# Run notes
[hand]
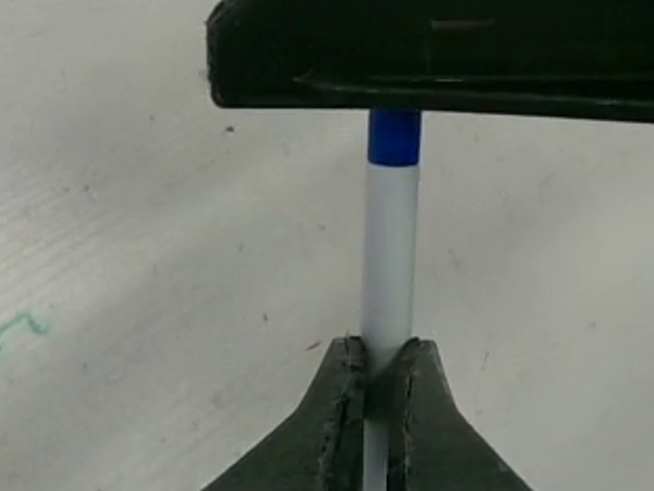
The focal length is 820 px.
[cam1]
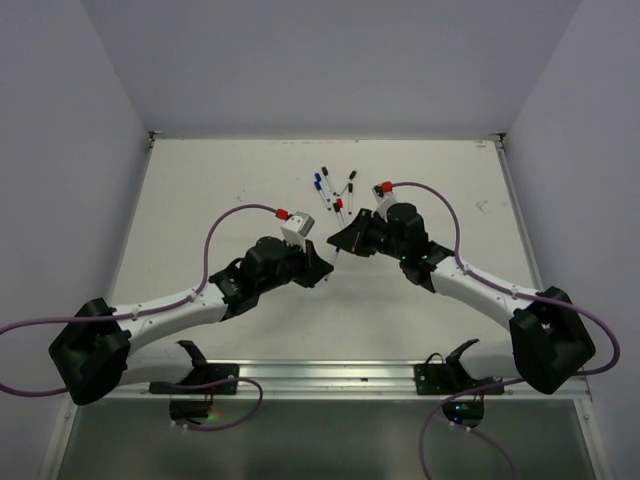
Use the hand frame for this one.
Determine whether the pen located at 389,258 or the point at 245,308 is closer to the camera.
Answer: The pen located at 389,258
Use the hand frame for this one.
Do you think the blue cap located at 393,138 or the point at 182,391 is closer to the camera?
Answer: The blue cap located at 393,138
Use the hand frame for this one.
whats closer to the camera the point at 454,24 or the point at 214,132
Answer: The point at 454,24
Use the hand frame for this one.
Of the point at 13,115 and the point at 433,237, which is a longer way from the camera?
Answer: The point at 433,237
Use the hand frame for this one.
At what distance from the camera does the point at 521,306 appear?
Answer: 33.3 cm
